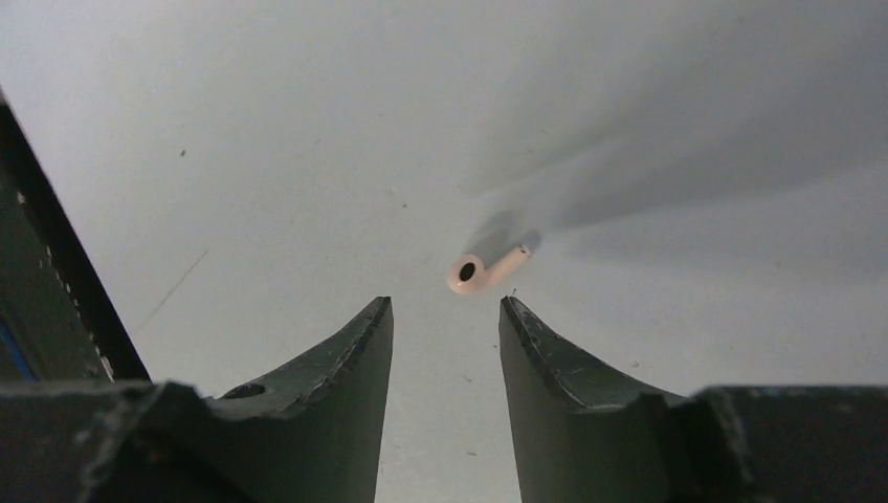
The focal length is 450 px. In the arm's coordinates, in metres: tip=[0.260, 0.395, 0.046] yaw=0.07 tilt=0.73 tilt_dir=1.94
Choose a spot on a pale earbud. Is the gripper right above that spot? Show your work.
Pale earbud: pixel (483, 270)
Where the gripper would land: (464, 283)
Gap right in the image ≈ 0.007 m
Gap up in the image ≈ 0.005 m
Image right, in the arm's axes = (cos(yaw), sin(yaw)) = (cos(0.07), sin(0.07)) = (0.998, 0.070)
Image up, in the arm's axes = (-sin(yaw), cos(yaw)) = (-0.070, 0.998)
Move = gap right · image right + gap up · image up = 0.007 · (0.998, 0.070) + 0.005 · (-0.070, 0.998) = (0.007, 0.005) m
Target = tip + move = (0.260, 0.395) + (0.007, 0.005) = (0.267, 0.400) m
Length of the move = √(0.007² + 0.005²) = 0.009 m
Lined up (within 0.02 m)? 0.009 < 0.02, so yes
